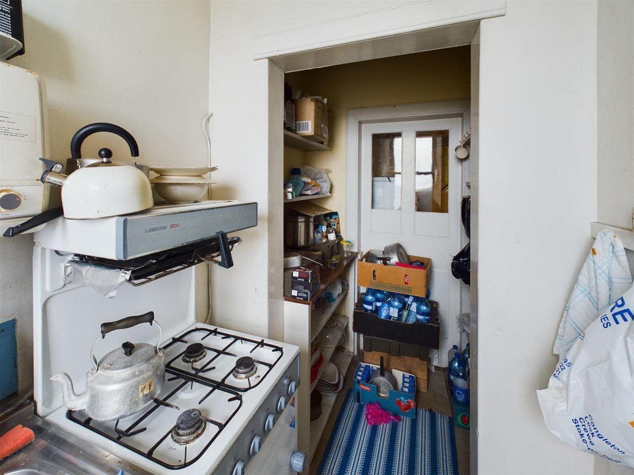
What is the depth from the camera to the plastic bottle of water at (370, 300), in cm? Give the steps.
Edge pixels: (369, 288), (369, 312)
True span across the line of sight ≈ 16.6 cm
Apparent span = 312 - 288 = 24 px
Focal length ≈ 300 px
Depth = focal length * true span / apparent span = 300 * 16.6 / 24 = 207.5 cm
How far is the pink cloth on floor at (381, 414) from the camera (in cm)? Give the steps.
Edge pixels: (365, 418), (400, 417)
True span across the line of sight ≈ 22.4 cm
Apparent span = sqrt((400 - 365)^2 + (418 - 417)^2) = 35 px
Depth = focal length * true span / apparent span = 300 * 22.4 / 35 = 192.0 cm
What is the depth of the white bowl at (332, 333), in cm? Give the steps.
Edge pixels: (332, 319), (332, 347)
True span across the line of sight ≈ 21.1 cm
Apparent span = 347 - 319 = 28 px
Depth = focal length * true span / apparent span = 300 * 21.1 / 28 = 226.1 cm
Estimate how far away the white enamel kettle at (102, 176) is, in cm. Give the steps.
Edge pixels: (40, 181), (150, 181)
True span across the line of sight ≈ 22.8 cm
Apparent span = 150 - 40 = 110 px
Depth = focal length * true span / apparent span = 300 * 22.8 / 110 = 62.2 cm
